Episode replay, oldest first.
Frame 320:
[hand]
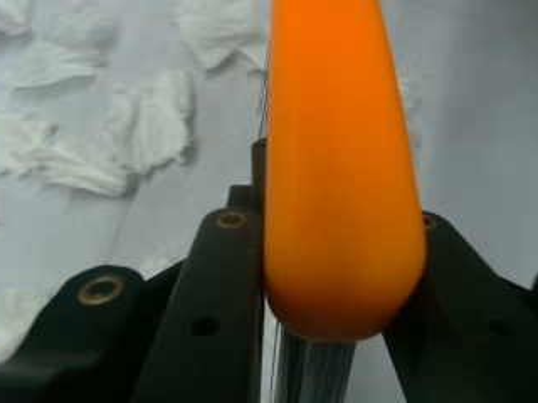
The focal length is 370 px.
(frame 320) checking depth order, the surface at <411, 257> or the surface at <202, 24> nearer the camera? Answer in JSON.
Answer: {"value": "surface at <411, 257>"}
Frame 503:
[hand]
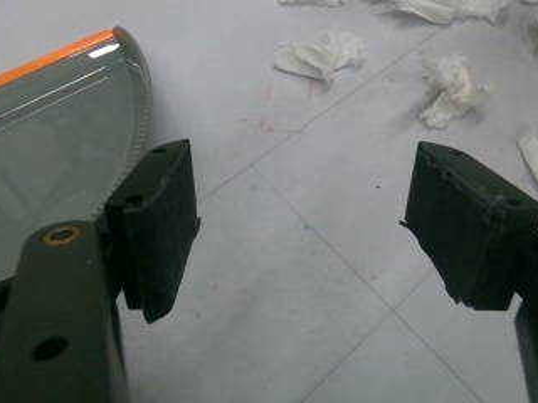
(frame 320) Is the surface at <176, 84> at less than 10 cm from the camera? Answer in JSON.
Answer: {"value": false}
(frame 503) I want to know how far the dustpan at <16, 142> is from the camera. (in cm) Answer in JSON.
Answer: {"value_cm": 19.4}
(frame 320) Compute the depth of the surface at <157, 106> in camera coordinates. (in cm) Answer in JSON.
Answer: {"value_cm": 18.4}
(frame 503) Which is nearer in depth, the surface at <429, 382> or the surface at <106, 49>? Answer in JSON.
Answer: {"value": "surface at <429, 382>"}
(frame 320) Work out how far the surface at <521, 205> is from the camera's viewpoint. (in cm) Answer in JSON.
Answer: {"value_cm": 17.2}
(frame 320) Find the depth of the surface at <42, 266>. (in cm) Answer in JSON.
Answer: {"value_cm": 16.9}
